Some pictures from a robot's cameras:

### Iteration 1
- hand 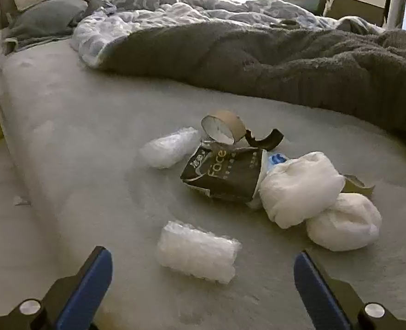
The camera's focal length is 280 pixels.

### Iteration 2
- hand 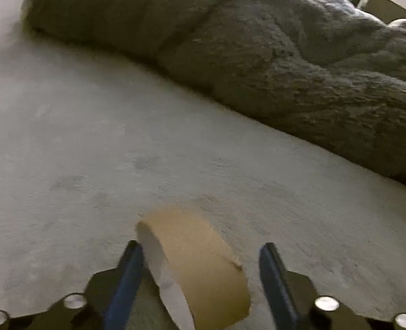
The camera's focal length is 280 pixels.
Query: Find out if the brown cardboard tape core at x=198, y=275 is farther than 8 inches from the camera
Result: nope
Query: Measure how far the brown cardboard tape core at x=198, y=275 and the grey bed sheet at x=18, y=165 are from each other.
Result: 5.4 inches
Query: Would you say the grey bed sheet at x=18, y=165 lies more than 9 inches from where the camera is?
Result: nope
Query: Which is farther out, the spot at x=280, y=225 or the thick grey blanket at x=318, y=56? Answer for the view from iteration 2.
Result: the thick grey blanket at x=318, y=56
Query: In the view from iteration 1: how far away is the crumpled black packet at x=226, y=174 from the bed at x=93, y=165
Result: 6.6 inches
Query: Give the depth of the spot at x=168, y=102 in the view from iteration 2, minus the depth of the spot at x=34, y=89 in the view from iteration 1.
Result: -12.4 inches
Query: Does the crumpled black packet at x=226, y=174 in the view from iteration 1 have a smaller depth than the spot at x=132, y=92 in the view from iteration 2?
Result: nope
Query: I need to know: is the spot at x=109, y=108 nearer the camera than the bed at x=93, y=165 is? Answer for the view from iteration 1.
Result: nope
